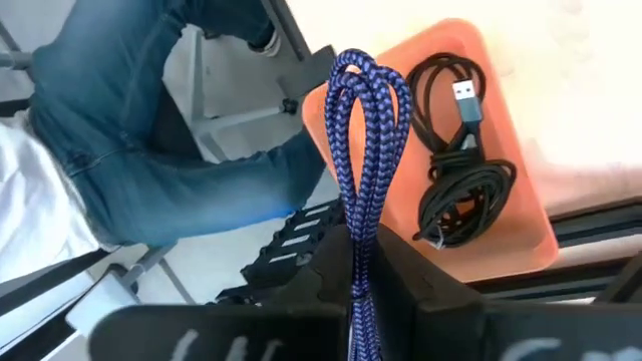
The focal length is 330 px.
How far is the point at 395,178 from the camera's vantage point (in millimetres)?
304

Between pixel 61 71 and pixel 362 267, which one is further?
pixel 61 71

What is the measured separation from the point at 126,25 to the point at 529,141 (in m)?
0.645

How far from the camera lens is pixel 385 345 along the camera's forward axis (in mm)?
75

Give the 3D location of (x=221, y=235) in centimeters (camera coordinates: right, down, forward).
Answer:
(-44.3, 23.4, 141.2)

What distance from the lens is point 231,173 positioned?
627mm

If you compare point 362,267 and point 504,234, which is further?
point 504,234

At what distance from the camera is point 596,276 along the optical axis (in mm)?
252

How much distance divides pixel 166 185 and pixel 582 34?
659 mm

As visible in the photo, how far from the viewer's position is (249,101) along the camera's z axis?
1200 mm

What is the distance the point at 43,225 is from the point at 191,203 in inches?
11.91

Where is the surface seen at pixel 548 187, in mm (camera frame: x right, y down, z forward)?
(180, 5, 258)

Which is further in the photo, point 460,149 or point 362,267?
point 460,149

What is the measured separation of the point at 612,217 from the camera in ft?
0.785

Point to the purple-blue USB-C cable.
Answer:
(365, 150)

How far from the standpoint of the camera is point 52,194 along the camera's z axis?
25.48 inches

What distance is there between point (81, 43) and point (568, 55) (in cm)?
71.7

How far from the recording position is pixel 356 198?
0.099m
